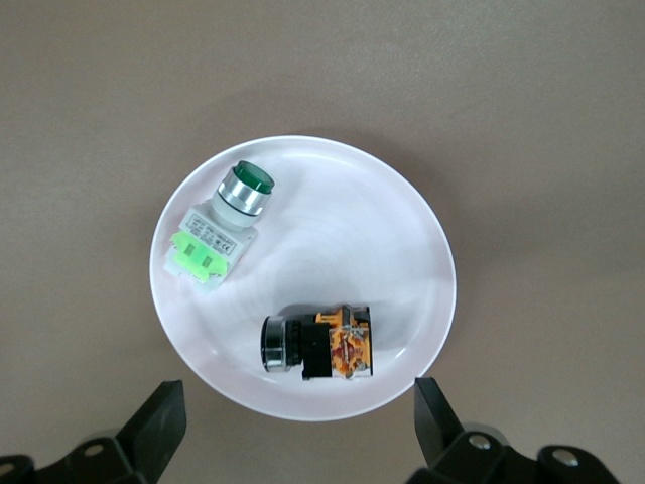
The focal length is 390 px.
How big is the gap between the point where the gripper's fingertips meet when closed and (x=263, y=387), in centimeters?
11.7

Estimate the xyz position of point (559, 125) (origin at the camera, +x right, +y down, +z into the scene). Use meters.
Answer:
(0.125, -0.063, 0.206)

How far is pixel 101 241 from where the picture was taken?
0.259 metres

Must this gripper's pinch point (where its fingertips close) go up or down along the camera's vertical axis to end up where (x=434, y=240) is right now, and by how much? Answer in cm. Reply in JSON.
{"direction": "up", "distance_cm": 6.1}

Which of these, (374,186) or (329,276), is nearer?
(374,186)

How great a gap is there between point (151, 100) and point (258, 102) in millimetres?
64

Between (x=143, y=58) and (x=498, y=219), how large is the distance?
22.3cm

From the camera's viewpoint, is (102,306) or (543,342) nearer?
(543,342)

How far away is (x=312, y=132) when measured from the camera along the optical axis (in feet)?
0.730

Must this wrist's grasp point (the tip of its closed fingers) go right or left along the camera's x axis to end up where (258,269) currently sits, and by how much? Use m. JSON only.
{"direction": "left", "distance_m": 0.032}

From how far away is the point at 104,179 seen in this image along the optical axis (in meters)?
0.245

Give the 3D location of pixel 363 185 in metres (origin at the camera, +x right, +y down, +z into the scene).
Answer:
(0.022, -0.033, 0.223)

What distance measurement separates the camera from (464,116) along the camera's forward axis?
0.210m

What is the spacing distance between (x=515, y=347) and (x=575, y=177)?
110 mm

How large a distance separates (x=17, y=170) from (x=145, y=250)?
0.314ft

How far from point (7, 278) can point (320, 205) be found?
235mm

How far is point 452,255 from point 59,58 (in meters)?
0.252

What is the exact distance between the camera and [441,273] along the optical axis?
0.224m

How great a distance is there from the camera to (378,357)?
0.257 metres

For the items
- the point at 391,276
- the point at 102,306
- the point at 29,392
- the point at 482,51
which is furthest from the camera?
the point at 29,392

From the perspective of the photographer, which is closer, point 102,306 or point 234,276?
point 234,276

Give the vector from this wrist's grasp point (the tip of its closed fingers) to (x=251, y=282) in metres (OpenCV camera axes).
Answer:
(-0.037, -0.034, 0.090)

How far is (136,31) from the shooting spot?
216mm

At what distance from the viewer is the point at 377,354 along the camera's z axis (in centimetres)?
25.7

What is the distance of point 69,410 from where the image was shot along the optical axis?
0.310 meters

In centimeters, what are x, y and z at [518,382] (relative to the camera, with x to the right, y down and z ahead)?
(12.8, 9.2, 25.6)

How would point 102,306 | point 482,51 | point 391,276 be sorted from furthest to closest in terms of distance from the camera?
point 102,306 > point 391,276 > point 482,51
